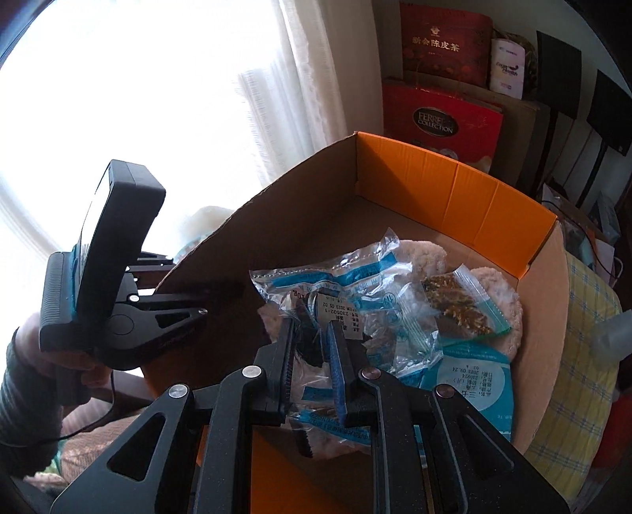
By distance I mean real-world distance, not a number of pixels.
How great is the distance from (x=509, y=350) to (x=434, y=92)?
55.2 centimetres

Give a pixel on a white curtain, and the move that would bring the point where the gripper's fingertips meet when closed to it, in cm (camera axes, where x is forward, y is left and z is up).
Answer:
[308, 79], offset (18.0, 0.4, 32.9)

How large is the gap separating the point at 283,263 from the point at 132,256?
0.16 metres

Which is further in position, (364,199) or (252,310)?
(364,199)

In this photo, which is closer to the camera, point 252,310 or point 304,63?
point 252,310

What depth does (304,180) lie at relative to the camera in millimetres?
226

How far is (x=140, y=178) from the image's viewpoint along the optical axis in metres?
0.09

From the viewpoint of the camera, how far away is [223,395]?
0.205 feet

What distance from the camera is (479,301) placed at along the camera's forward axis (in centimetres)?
15.5

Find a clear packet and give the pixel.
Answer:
(312, 305)

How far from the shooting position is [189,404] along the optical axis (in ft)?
0.20

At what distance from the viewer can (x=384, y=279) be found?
0.14m

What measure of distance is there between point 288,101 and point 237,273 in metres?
0.36

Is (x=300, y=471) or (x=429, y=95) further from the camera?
(x=429, y=95)

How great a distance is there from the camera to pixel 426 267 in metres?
0.20

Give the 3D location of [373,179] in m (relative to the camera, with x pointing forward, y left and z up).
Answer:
(0.271, -0.075, 0.098)

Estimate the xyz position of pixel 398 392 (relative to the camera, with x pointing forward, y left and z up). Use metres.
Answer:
(0.065, -0.028, -0.041)

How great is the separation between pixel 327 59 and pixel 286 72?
73 millimetres

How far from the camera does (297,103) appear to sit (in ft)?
1.29
